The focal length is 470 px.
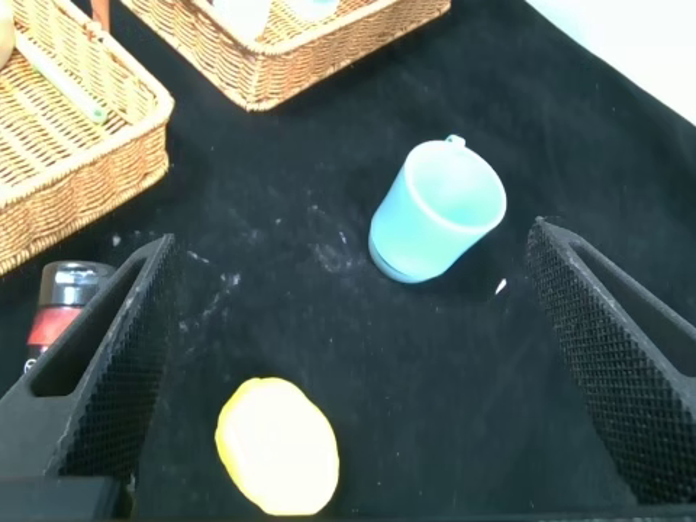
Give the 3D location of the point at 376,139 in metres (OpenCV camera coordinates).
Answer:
(0.028, -0.122, 0.475)

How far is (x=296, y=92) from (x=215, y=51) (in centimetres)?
8.8

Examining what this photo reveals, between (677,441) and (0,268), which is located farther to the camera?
(0,268)

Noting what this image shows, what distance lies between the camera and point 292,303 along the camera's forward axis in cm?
35.0

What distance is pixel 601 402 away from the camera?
10.0 centimetres

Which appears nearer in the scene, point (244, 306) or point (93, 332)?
point (93, 332)

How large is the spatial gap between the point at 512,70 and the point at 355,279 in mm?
409

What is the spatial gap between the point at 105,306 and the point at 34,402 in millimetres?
24

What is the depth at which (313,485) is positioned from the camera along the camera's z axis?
248 mm

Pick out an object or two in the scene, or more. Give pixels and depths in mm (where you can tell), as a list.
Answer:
- tube (64, 290): 254 mm
- cup (442, 210)
- lemon (279, 445): 248 mm

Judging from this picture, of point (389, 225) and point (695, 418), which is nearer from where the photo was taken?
point (695, 418)

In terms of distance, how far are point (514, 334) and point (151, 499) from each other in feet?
0.982

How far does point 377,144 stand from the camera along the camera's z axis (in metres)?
0.472

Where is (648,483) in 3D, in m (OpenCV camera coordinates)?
(0.053, 0.040, 0.087)

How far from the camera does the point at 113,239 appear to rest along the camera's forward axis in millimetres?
328

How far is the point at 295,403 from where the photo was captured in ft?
0.860

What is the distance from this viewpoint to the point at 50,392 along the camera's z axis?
7.6 centimetres

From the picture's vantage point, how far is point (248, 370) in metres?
0.314
